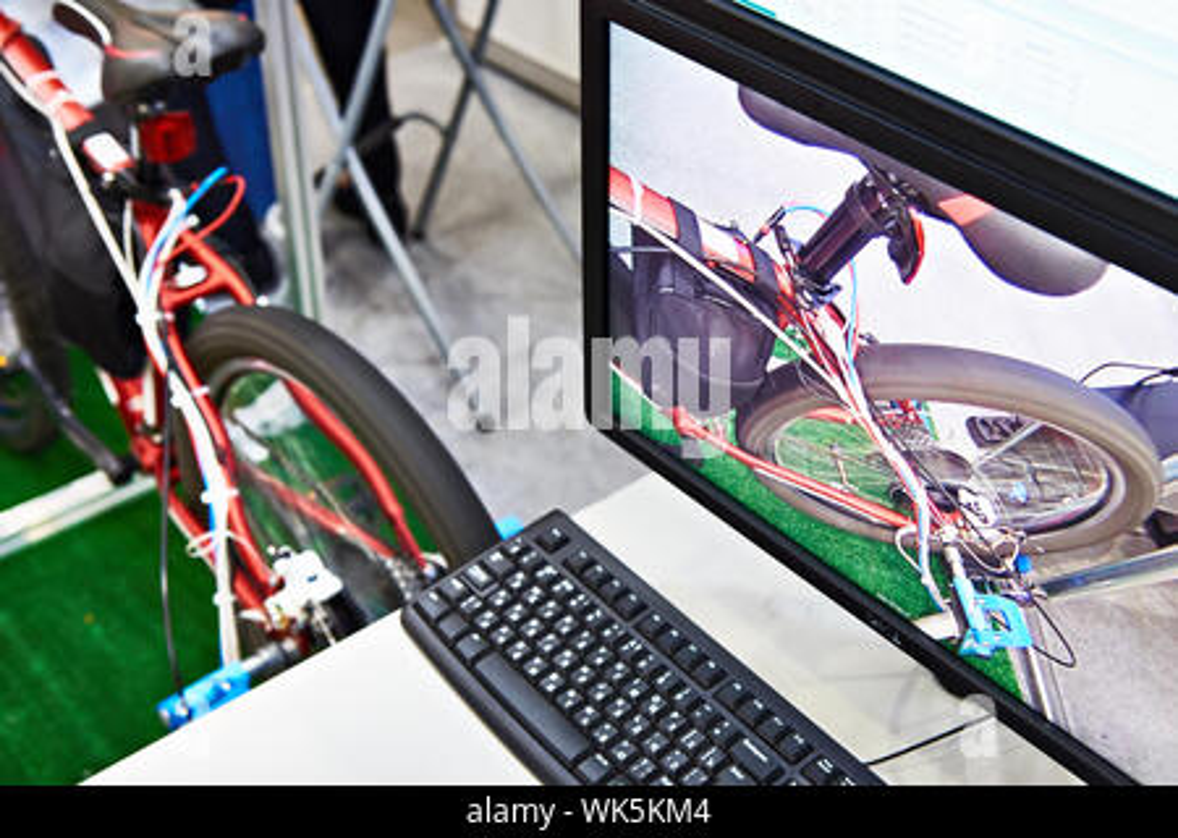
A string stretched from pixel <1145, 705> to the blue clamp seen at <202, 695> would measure 99cm.
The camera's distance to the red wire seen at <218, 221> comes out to 246cm.
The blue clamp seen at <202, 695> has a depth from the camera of 205cm.
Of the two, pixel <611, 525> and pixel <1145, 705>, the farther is pixel <611, 525>.
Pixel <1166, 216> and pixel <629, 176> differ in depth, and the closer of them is pixel <1166, 216>.
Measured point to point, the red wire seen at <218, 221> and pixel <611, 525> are 73cm apart.
